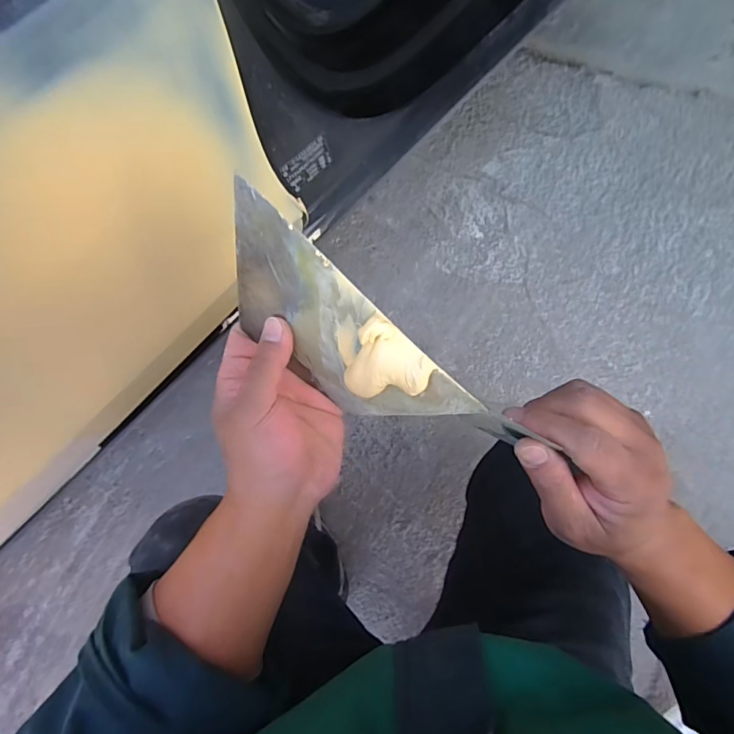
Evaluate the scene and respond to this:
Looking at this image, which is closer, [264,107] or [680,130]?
[264,107]

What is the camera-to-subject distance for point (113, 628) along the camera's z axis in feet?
0.928

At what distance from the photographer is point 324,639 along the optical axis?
42.9 cm

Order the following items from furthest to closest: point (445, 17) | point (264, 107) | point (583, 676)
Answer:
point (445, 17) > point (264, 107) > point (583, 676)

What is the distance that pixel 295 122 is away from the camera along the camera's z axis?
51.4 centimetres

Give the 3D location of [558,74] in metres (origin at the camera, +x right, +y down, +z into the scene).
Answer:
(0.440, -0.672, 1.047)

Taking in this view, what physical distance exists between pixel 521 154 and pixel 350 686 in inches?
40.88

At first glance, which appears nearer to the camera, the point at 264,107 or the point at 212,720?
the point at 212,720

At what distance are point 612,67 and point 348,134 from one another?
840mm

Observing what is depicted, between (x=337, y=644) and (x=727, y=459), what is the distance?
75.2cm

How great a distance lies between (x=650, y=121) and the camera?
1006mm

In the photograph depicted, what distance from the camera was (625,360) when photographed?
860mm

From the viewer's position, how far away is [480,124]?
1.026 m

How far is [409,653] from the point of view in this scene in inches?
11.92

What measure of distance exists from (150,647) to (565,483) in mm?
263

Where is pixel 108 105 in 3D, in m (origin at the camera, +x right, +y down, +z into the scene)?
(-0.165, -0.167, 0.290)

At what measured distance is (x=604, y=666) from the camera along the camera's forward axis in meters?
0.484

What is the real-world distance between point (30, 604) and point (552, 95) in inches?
58.91

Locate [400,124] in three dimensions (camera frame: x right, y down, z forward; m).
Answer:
(0.047, -0.338, 0.636)

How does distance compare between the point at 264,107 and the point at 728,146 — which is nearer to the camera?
the point at 264,107

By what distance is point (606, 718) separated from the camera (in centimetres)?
26.3

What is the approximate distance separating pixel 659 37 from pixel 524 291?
73.7 cm

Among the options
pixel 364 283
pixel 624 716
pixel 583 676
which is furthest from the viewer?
pixel 364 283
